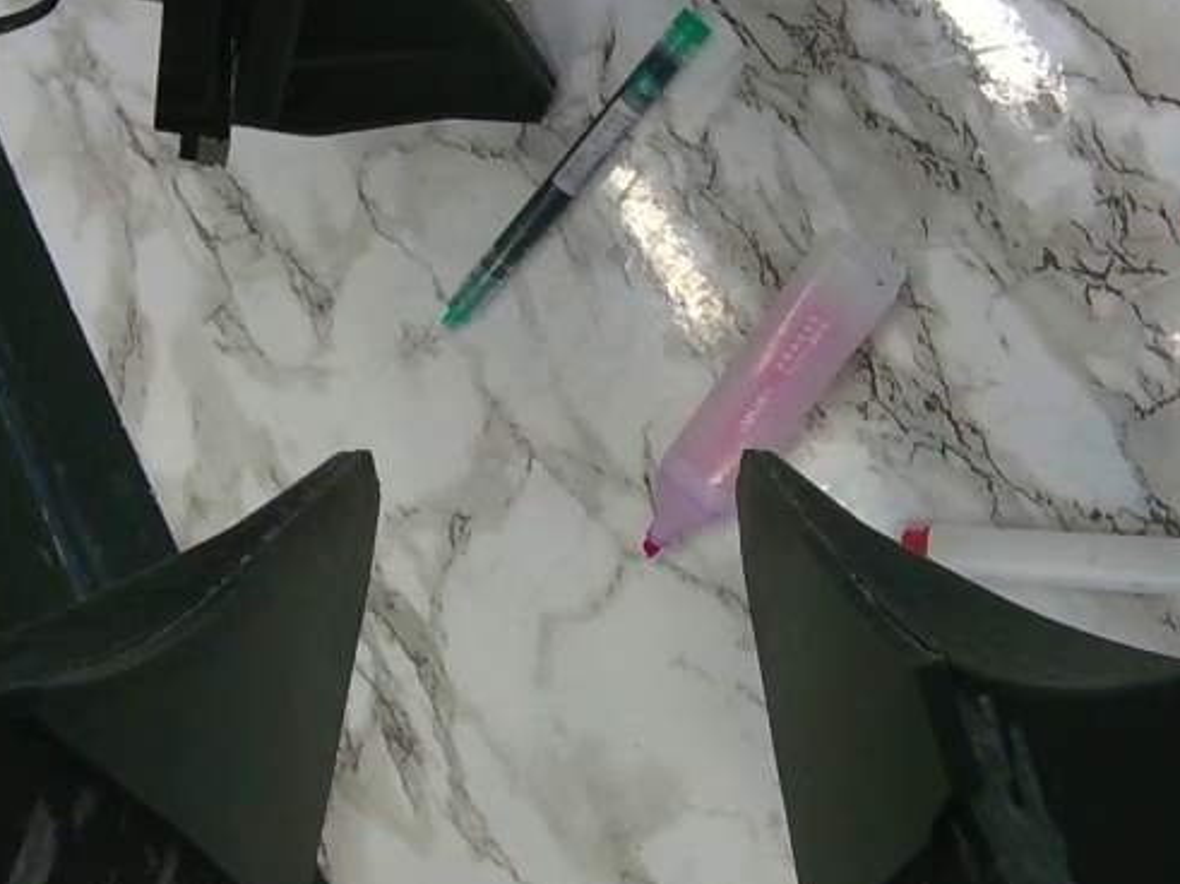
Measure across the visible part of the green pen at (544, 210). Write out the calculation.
True size: about 11.7 cm
Edges: (449, 328), (698, 20)
Size in pixels = sqrt((698 - 449)^2 + (328 - 20)^2) = 396 px
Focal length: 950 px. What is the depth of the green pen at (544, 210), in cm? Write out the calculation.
Distance from the camera = focal length * true size / size in pixels = 950 * 11.7 / 396 = 28.1 cm
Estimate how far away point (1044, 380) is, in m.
0.223
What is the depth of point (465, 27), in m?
0.232
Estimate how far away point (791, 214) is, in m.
0.247
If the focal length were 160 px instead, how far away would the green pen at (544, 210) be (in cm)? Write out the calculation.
Distance from the camera = focal length * true size / size in pixels = 160 * 11.7 / 396 = 4.7 cm
